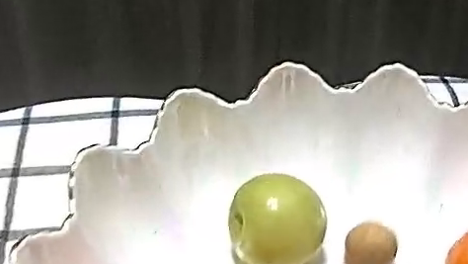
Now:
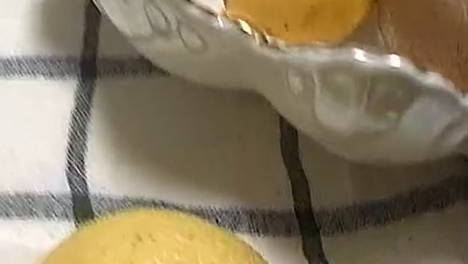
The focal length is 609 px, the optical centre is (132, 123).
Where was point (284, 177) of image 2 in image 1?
out of view
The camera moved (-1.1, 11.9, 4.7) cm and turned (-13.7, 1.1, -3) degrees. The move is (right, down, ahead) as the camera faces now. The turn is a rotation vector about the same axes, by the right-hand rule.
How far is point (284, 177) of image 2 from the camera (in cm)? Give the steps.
Match in image 1: out of view, so can't triangulate
Depth by eye ≈ 16.7 cm
